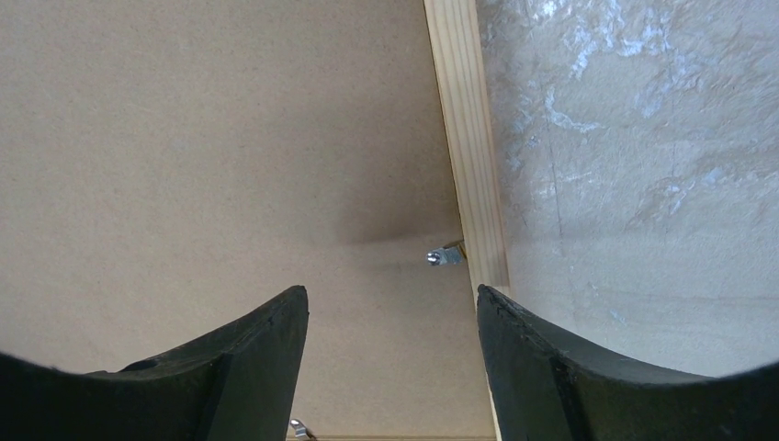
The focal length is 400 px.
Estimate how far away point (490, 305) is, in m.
0.129
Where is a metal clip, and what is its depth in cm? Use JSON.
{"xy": [447, 254], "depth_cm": 16.9}
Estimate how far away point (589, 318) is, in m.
0.181
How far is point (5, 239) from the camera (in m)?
0.205
